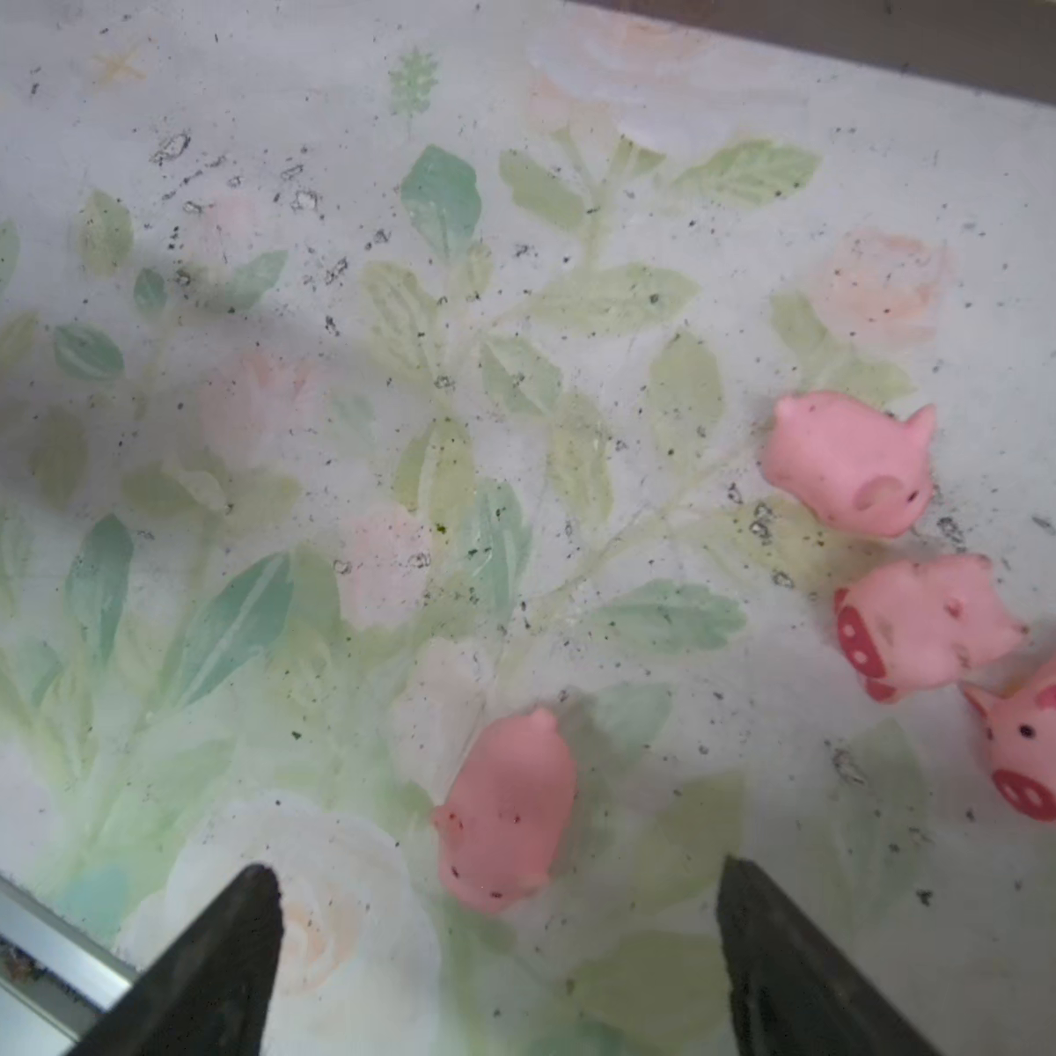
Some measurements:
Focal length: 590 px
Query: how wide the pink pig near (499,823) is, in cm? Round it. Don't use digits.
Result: three centimetres
